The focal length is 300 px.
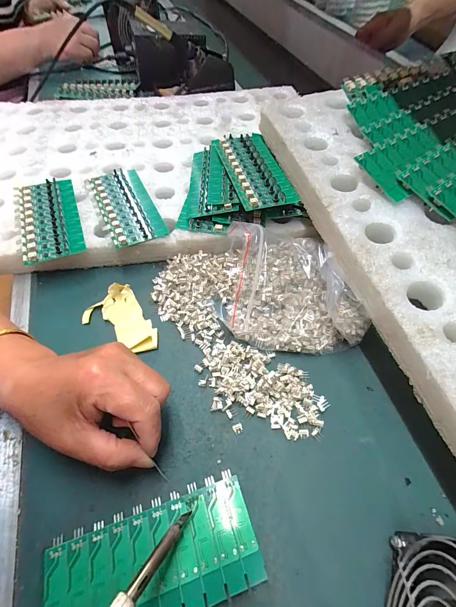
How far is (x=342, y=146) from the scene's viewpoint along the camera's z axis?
33.0cm

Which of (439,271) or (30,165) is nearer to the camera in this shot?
(439,271)

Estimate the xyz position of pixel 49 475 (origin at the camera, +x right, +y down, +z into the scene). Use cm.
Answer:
(-14.2, 13.7, 23.8)

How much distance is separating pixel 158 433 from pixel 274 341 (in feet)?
0.459

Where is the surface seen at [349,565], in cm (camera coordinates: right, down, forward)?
(8.4, 18.1, 20.5)

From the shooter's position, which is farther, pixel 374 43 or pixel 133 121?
pixel 374 43

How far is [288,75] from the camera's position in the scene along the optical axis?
753 millimetres

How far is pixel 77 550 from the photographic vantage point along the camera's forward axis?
0.206 meters

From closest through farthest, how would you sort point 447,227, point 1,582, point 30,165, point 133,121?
1. point 1,582
2. point 447,227
3. point 30,165
4. point 133,121

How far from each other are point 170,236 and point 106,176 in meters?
0.139

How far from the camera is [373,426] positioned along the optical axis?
0.259 metres

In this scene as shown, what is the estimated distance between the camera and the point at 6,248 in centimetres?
32.4

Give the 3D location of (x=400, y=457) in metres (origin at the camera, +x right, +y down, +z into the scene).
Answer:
(0.141, 0.127, 0.245)

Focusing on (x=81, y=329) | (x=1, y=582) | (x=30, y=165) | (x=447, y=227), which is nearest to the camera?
(x=1, y=582)

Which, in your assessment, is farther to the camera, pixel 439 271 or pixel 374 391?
pixel 374 391

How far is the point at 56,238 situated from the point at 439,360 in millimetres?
378

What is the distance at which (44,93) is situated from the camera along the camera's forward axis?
1.872 feet

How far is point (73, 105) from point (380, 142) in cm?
49.6

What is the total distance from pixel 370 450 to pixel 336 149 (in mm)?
304

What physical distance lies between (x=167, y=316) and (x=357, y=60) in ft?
2.399

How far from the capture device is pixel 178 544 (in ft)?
0.681

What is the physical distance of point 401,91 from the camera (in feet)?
1.140

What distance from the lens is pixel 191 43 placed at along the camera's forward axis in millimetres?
563
